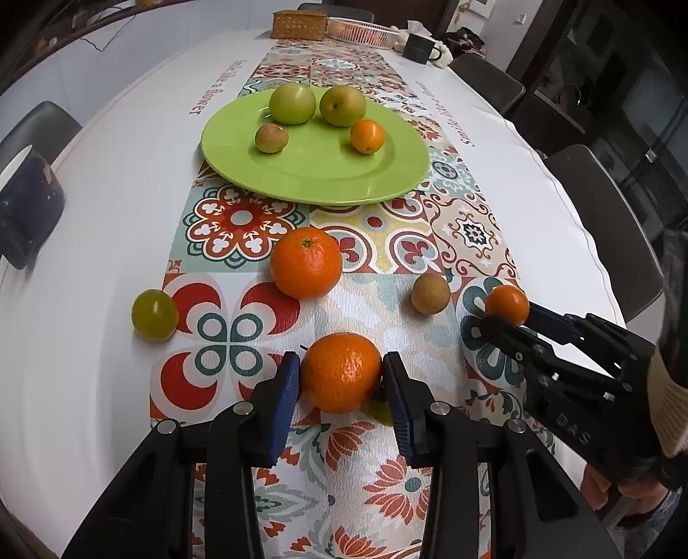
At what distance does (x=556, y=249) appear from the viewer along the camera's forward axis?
9.80 inches

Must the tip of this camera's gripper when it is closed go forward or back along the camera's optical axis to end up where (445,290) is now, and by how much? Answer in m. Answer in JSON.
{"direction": "forward", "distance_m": 0.022}

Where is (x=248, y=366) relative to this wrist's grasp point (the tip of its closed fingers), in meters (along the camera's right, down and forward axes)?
(-0.050, 0.005, 0.003)

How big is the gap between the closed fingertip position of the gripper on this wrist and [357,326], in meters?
0.030

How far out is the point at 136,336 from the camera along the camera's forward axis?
12.4cm

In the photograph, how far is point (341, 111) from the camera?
0.214m

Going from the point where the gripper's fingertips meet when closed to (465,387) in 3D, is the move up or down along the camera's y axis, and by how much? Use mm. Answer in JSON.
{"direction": "down", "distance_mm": 27}

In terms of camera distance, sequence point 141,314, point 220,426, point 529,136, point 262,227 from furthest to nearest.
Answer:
point 529,136 → point 262,227 → point 141,314 → point 220,426

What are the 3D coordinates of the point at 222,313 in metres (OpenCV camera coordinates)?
(-0.069, 0.012, 0.142)

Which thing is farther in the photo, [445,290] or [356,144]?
[356,144]

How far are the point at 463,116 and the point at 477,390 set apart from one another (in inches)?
18.43

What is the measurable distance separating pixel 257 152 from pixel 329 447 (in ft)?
0.744

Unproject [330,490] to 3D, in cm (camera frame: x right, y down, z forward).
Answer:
(-0.6, 10.4, 11.1)

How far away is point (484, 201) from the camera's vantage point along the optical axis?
244 mm

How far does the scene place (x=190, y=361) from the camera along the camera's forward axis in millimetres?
127

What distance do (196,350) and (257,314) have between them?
0.042 m

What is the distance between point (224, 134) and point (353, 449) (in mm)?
262

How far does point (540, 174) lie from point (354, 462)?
0.527 metres

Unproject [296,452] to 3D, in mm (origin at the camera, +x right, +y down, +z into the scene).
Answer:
(-23, 83, 118)

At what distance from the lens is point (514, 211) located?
0.835 feet

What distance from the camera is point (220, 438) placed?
60mm

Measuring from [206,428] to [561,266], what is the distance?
36.2 centimetres

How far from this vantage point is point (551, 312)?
14.2cm

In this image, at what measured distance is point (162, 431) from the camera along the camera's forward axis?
59 millimetres

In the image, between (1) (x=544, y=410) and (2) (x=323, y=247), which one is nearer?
(1) (x=544, y=410)

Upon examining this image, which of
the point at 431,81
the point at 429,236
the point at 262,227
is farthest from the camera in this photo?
the point at 431,81

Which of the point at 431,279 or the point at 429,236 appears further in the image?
the point at 429,236
